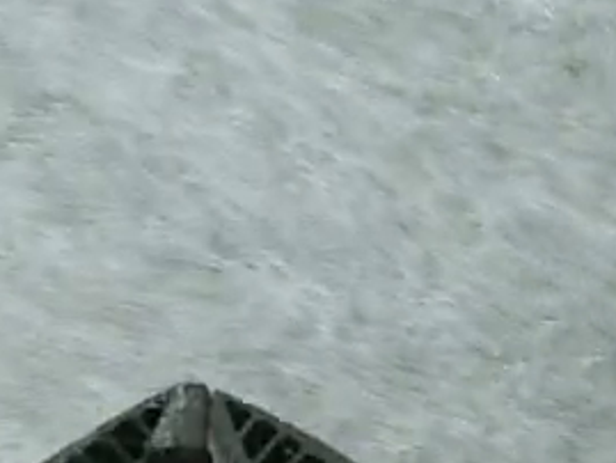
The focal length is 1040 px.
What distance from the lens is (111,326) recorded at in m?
0.233

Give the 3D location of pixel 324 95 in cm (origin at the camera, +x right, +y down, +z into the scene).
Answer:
(0.3, -3.0, 22.8)

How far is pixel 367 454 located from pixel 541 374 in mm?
40

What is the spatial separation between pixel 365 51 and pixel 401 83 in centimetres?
1.1

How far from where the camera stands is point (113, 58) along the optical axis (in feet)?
0.771

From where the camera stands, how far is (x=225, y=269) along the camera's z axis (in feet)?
0.752

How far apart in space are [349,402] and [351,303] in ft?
0.069

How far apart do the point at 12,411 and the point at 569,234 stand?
12.9cm

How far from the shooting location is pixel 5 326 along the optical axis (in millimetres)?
236

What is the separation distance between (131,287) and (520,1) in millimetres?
105

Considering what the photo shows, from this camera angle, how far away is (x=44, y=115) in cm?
23.7

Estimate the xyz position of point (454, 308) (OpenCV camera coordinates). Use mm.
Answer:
(31, 16, 222)

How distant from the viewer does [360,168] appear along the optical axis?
22.6 cm

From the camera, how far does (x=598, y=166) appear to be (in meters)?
0.219

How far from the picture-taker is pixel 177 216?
231 millimetres

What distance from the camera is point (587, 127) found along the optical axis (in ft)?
0.721

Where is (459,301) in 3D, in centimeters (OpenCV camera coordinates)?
(3.2, 1.5, 22.2)

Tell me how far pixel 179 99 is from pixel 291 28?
0.030 metres
